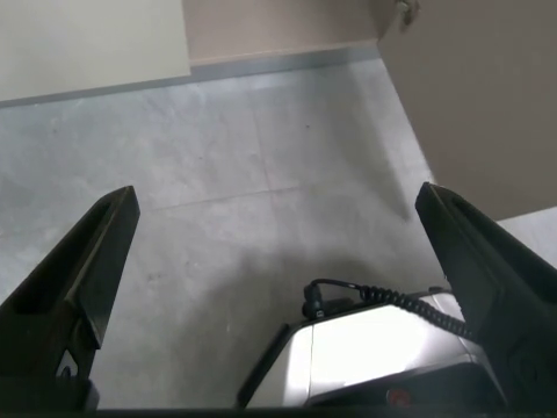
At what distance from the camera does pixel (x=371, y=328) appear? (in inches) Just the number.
20.0
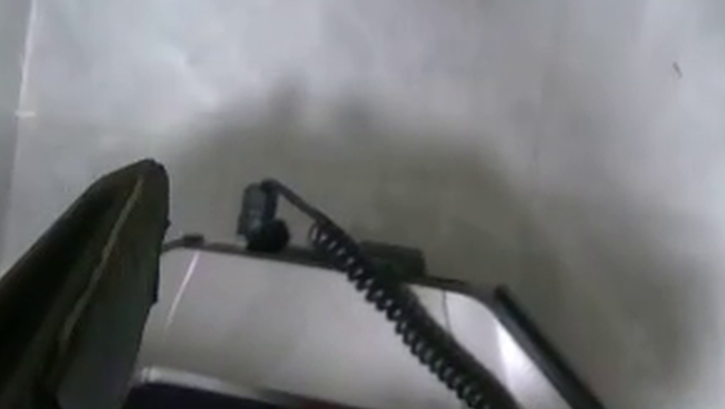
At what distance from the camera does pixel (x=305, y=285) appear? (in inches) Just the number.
22.0
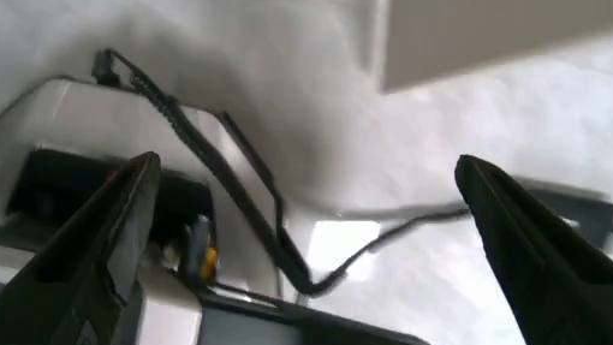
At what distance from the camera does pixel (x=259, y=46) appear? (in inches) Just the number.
29.1
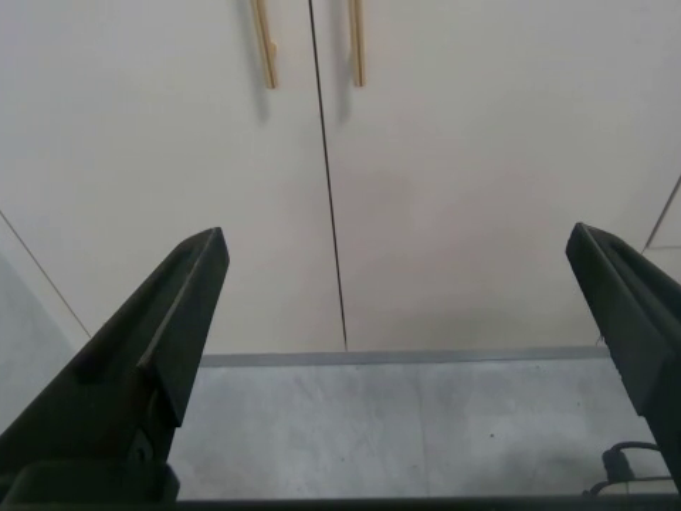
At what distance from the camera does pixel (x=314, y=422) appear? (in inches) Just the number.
29.8
